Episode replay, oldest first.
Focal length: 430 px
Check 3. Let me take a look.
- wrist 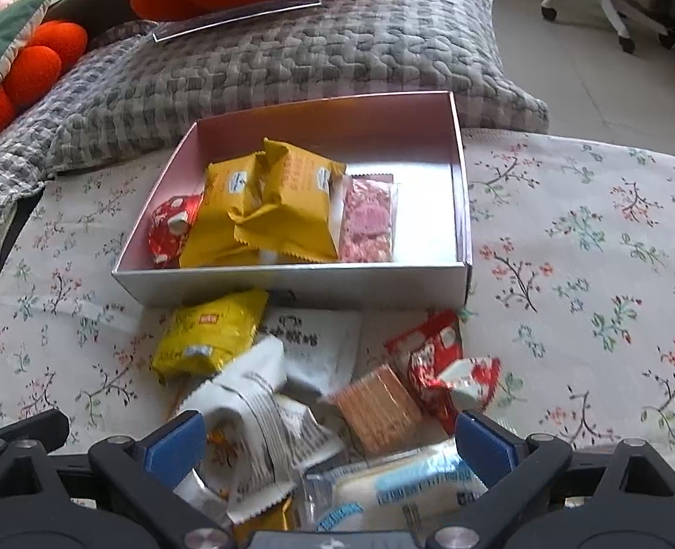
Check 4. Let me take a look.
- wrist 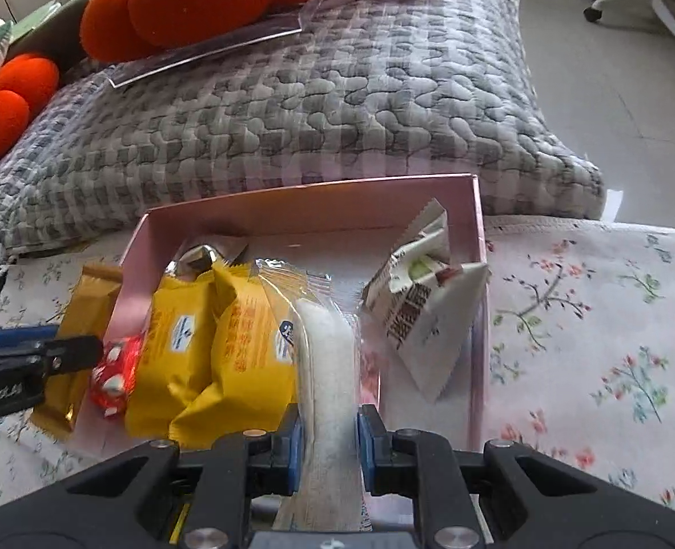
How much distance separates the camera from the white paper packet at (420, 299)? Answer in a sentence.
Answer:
I'd estimate 20.0 centimeters.
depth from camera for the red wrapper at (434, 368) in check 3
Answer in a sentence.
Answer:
The depth is 21.9 centimeters.
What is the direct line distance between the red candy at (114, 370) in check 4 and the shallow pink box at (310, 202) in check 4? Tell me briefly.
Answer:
Around 16.9 centimeters, point to point.
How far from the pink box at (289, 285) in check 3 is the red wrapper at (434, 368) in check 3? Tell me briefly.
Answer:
10.4 centimeters or so.
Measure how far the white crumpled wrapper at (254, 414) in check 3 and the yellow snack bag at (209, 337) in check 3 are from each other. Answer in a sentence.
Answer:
It comes to 7.3 centimeters.
